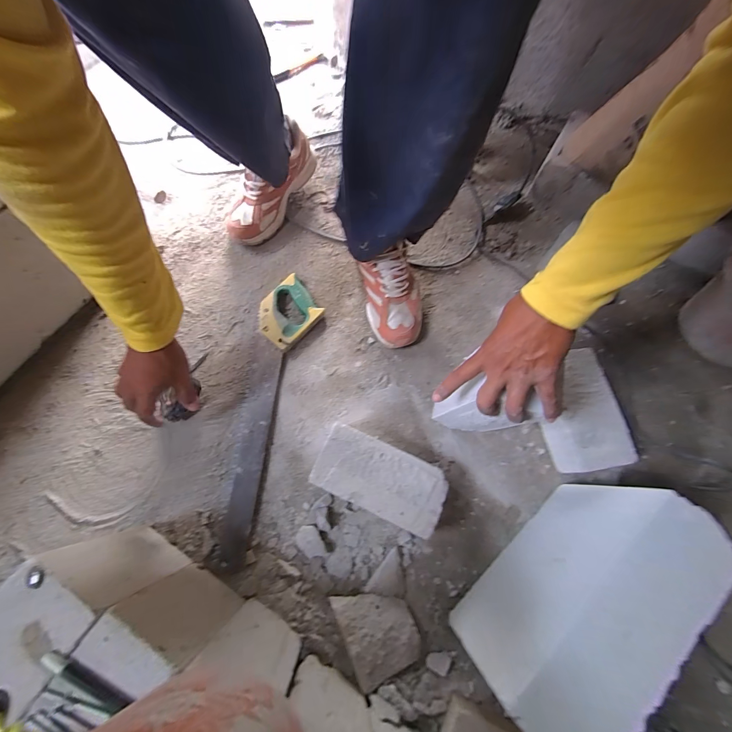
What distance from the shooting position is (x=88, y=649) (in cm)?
31.0

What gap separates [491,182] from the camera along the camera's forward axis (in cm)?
82.0

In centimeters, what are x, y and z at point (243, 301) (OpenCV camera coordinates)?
(-25.5, -13.3, 67.2)

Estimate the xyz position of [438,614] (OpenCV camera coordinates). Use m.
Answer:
(0.110, 0.378, 0.492)

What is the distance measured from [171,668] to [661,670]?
18.55 inches

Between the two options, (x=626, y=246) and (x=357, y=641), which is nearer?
(x=626, y=246)

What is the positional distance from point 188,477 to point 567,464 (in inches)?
25.08

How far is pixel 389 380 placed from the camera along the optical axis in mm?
617

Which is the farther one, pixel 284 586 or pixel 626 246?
pixel 284 586

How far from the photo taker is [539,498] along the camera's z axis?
54.5 cm

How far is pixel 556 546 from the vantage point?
427 mm

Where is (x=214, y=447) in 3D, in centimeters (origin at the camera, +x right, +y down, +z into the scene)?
(-26.7, 14.3, 56.8)

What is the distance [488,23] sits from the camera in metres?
0.254

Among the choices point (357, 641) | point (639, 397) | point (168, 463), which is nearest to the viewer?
point (357, 641)

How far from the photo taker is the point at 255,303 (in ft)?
2.194

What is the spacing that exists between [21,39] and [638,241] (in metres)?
0.449

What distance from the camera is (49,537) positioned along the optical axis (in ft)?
1.708

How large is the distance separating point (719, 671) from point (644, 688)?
0.304 metres

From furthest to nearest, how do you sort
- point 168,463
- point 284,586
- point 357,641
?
point 168,463 > point 284,586 > point 357,641

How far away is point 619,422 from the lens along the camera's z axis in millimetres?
524

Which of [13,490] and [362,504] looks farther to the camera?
[13,490]

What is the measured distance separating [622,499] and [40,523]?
0.857 metres

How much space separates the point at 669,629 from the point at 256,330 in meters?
0.697
